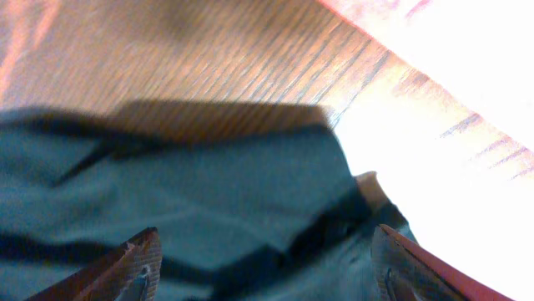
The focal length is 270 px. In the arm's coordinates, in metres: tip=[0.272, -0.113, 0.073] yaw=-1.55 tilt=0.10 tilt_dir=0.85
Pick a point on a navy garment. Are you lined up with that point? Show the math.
Navy garment: at (251, 201)
Where the gripper would land: (274, 166)
Offset right in the image ~ -0.014 m
Offset up in the image ~ -0.024 m
Image right, in the arm's axes = (cos(yaw), sin(yaw)) = (cos(-1.55), sin(-1.55)) = (0.021, -1.000)
Image up, in the arm's axes = (-sin(yaw), cos(yaw)) = (1.000, 0.021)
Move = offset right * image right + offset up * image up = -0.014 * (0.021, -1.000) + (-0.024) * (1.000, 0.021) = (-0.024, 0.013) m
Target = tip + move = (0.272, -0.113) + (-0.024, 0.013) = (0.248, -0.100) m
Distance to move = sqrt((-0.024)**2 + 0.013**2) = 0.027 m
Lined up (within 0.02 m)? 0.027 >= 0.02, so no
